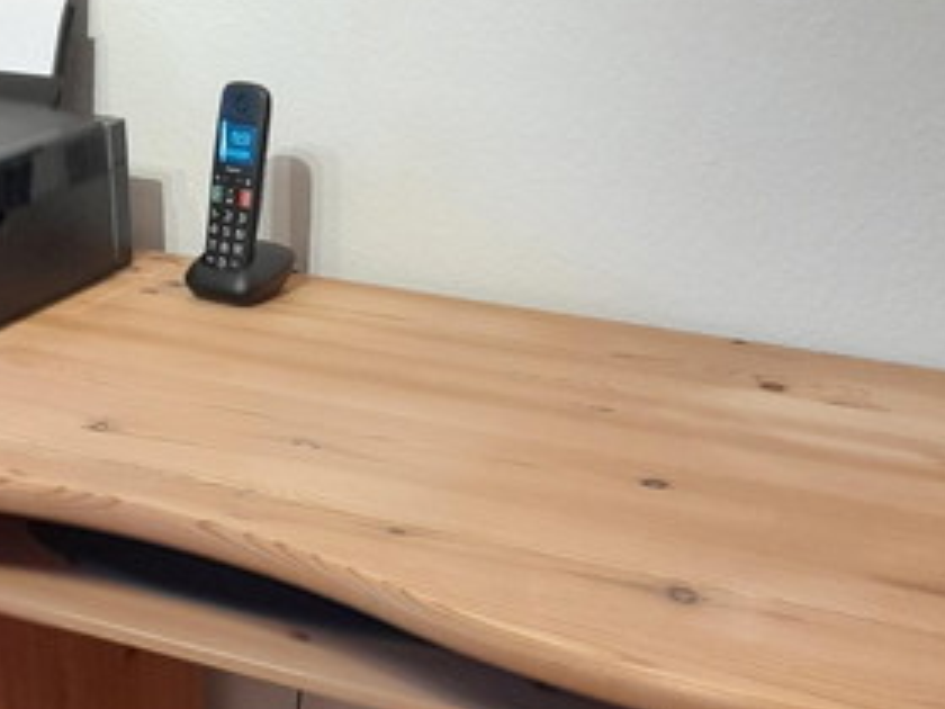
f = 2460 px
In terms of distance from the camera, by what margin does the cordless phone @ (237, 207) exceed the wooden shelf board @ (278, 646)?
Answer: 0.28 m
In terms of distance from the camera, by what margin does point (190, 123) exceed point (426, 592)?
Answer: 0.58 m
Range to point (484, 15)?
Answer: 2.13 m
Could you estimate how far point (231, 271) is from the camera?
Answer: 2.19 m
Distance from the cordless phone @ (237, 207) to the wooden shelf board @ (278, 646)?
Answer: 0.48 m
